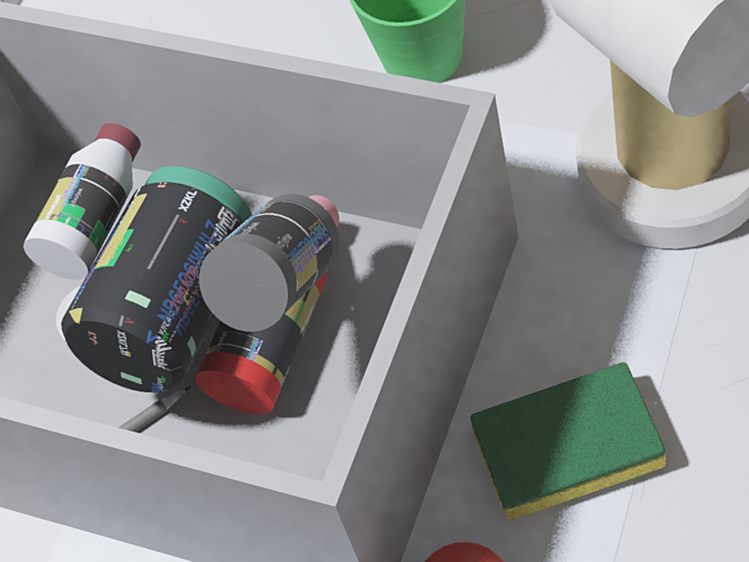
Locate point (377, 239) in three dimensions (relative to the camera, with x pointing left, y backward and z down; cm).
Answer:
(-0.2, -130.6, -3.1)

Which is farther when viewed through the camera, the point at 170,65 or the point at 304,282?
the point at 170,65

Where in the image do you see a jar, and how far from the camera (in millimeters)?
(153, 282), 1156 millimeters

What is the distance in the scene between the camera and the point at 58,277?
133.3 cm

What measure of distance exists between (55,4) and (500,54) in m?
0.381

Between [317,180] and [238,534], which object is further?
[317,180]

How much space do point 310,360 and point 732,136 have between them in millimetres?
338

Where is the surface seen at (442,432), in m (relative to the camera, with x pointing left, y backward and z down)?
(-0.046, -1.204, 0.102)

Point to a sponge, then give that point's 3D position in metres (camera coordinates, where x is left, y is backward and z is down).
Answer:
(568, 440), at (-0.127, -1.173, 0.105)

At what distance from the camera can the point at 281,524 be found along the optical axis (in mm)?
1070

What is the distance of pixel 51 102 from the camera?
133.2cm

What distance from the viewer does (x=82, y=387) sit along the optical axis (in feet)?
4.197

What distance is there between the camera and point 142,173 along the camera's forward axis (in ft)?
4.501

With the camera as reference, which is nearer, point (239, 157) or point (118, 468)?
point (118, 468)

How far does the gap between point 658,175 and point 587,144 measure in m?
0.066

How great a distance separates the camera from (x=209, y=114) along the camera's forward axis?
4.160 feet

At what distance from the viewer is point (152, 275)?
3.799ft

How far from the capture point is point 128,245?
1174 mm

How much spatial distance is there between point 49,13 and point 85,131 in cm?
12.9
